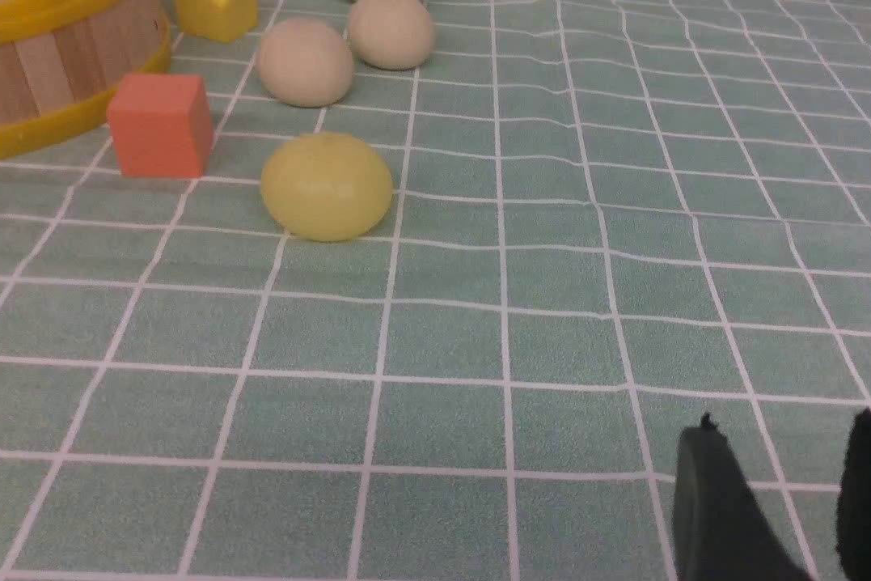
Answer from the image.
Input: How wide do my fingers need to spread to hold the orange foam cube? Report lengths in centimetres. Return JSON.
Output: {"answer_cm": 4.6}
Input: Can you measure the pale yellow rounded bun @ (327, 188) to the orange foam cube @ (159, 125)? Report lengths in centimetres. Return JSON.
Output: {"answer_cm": 8.9}
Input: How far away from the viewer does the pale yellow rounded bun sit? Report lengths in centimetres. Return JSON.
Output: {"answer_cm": 30.5}
